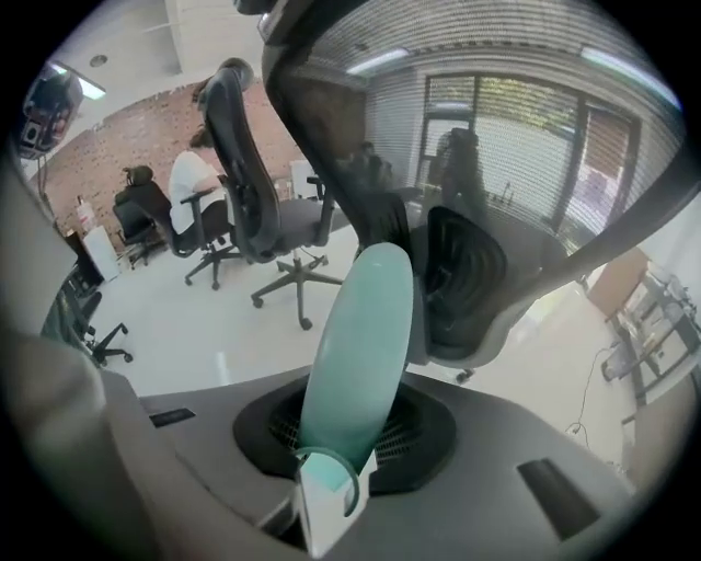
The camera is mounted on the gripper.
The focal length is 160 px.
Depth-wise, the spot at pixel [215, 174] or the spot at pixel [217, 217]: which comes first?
It's the spot at pixel [215, 174].
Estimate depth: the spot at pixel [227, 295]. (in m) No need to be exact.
It's about 1.4 m away.
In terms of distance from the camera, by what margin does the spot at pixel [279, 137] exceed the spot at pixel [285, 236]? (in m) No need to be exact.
It's 2.3 m farther away.
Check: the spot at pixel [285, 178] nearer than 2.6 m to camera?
No.
